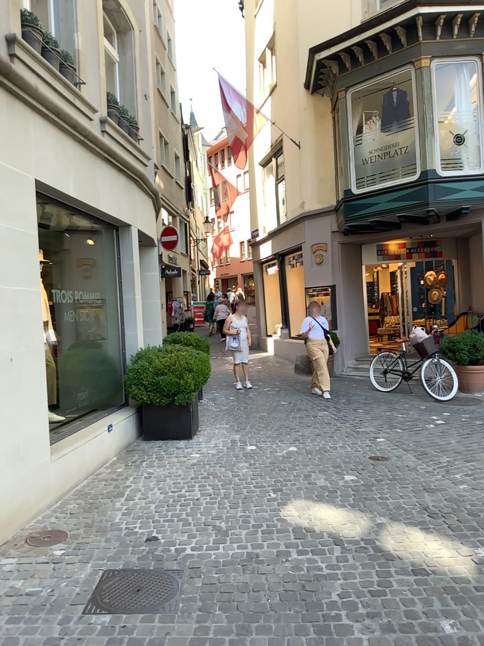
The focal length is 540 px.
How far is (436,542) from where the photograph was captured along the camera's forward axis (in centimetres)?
356

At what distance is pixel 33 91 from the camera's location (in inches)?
169

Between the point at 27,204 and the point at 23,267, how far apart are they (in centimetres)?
52

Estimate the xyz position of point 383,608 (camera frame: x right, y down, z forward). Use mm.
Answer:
(737, 1508, 2830)

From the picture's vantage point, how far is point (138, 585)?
3.13 m

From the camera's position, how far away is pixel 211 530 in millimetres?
3871

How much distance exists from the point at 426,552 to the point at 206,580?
55.3 inches

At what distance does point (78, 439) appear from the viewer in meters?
4.92

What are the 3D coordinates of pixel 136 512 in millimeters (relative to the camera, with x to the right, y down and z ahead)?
(-838, 1498, 4219)

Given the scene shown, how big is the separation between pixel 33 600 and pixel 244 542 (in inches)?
53.5

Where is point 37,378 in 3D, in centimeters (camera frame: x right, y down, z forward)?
(-161, 45, 422)

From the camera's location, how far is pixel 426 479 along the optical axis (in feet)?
15.6

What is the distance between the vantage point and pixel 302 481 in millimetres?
4805

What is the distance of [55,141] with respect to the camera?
15.8 ft

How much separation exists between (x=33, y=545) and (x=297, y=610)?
194 centimetres

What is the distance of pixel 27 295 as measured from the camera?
413cm
